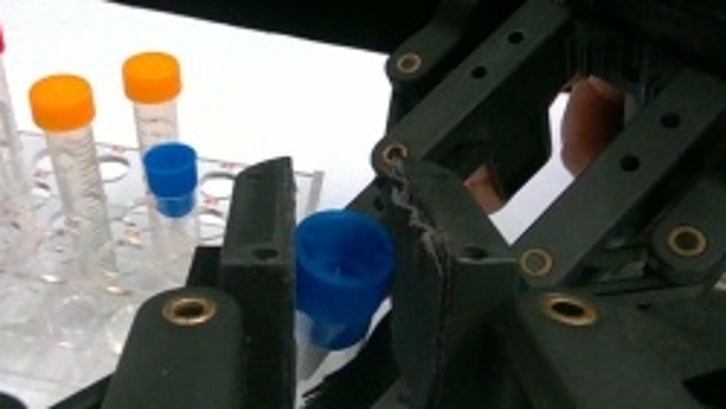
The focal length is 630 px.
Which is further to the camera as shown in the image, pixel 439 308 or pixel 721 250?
pixel 721 250

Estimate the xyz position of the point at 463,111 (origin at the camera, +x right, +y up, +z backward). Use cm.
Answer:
(2.0, 1.9, -13.1)

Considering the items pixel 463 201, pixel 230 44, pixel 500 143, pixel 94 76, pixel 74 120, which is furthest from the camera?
pixel 230 44

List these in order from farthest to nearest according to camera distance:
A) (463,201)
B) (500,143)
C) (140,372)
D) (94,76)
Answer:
(94,76)
(500,143)
(463,201)
(140,372)

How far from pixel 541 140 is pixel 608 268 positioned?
0.058 metres

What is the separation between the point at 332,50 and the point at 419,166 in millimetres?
420

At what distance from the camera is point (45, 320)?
24.9cm

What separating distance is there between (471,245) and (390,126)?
72 mm

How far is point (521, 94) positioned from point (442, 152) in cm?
2.2

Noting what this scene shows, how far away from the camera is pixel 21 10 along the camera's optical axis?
0.497 m

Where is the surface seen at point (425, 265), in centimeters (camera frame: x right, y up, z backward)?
(0.8, -0.8, -8.1)

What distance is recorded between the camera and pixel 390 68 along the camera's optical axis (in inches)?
5.45

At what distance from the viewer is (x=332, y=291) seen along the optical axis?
0.287 ft

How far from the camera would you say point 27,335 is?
24.6 cm

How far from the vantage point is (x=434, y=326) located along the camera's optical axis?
3.05 inches

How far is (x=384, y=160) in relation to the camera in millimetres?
131

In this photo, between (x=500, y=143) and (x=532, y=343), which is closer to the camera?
(x=532, y=343)

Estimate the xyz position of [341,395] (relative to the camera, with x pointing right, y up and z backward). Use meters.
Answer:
(-0.004, -0.033, -0.110)

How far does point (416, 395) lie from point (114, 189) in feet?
0.652

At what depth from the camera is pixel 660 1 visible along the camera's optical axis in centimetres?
12.2

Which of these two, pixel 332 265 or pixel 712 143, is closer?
pixel 332 265

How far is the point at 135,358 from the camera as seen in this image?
0.060 metres
